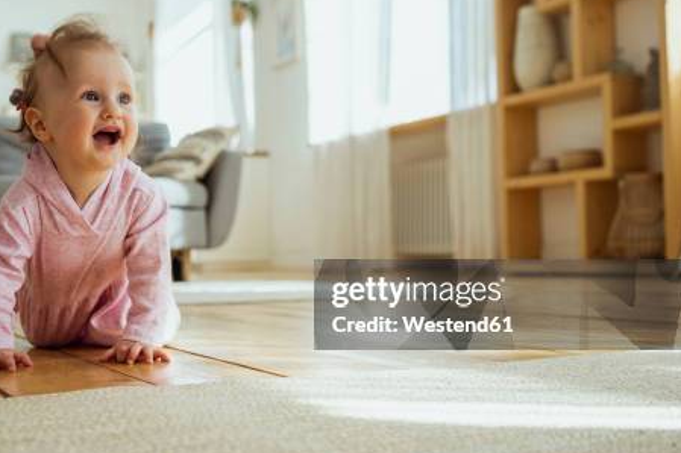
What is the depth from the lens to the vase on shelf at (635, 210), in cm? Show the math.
Edge pixels: (635, 172), (635, 260)
Physical span across the view ≈ 31.2 cm
Apparent span = 260 - 172 = 88 px
Focal length ≈ 850 px
Distance from the camera = focal length * physical span / apparent span = 850 * 31.2 / 88 = 301.4 cm
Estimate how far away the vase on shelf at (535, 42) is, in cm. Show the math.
Edge pixels: (532, 4), (532, 89)
Physical span across the view ≈ 35.2 cm
Apparent span = 89 - 4 = 85 px
Distance from the camera = focal length * physical span / apparent span = 850 * 35.2 / 85 = 352.0 cm
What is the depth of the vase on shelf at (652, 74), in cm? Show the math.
Edge pixels: (652, 47), (651, 110)
Physical span across the view ≈ 22.6 cm
Apparent span = sqrt((652 - 651)^2 + (110 - 47)^2) = 63 px
Distance from the camera = focal length * physical span / apparent span = 850 * 22.6 / 63 = 304.9 cm
